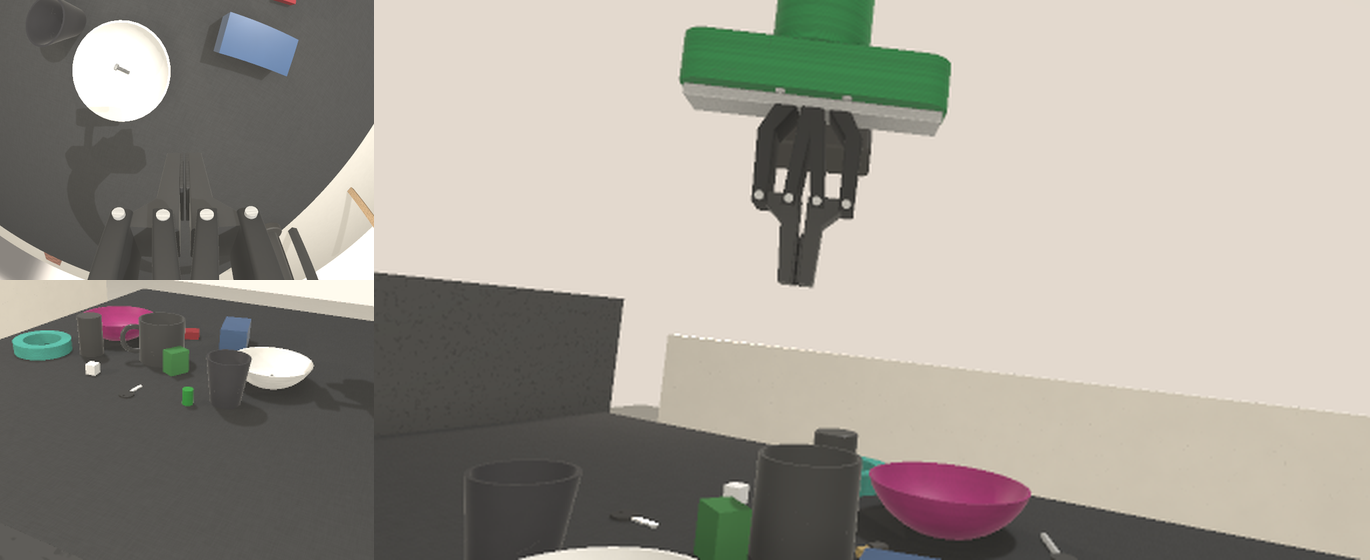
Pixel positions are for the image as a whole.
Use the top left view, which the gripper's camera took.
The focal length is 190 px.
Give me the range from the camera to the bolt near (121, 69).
0.266 m
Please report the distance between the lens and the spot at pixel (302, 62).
0.269 m
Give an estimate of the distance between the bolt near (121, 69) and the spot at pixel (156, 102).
0.078 m
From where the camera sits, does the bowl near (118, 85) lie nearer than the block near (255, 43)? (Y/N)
N
